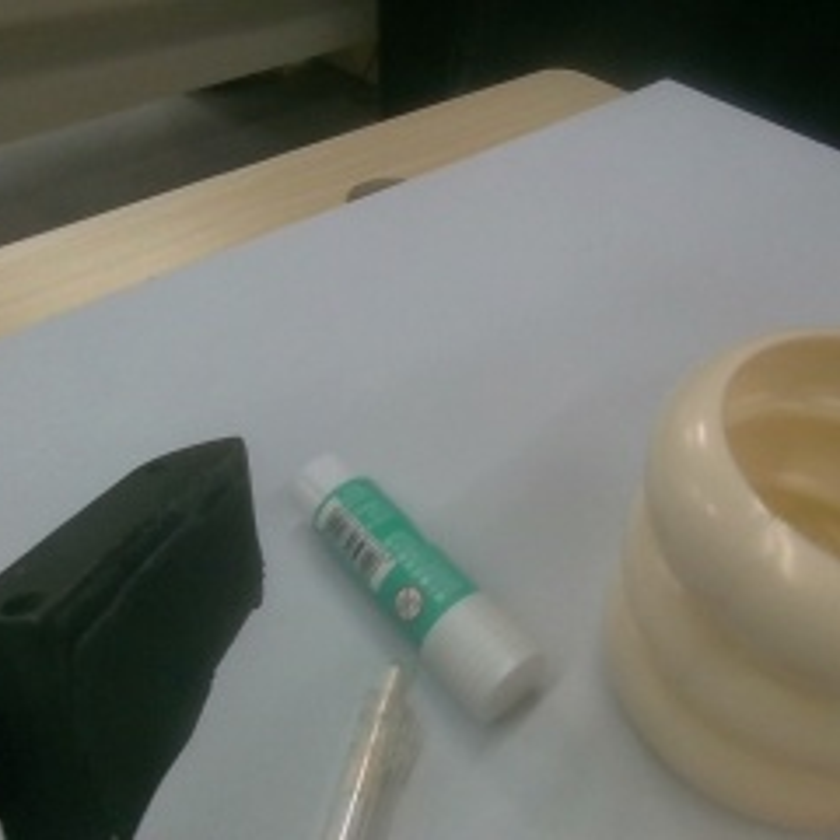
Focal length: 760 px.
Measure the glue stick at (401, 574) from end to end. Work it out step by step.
True size ≈ 9.7 cm
Edges: (304, 474), (520, 698)
Size in pixels = sqrt((520 - 304)^2 + (698 - 474)^2) = 311 px
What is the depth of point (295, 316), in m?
0.333
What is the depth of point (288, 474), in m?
0.271
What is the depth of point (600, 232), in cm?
40.3
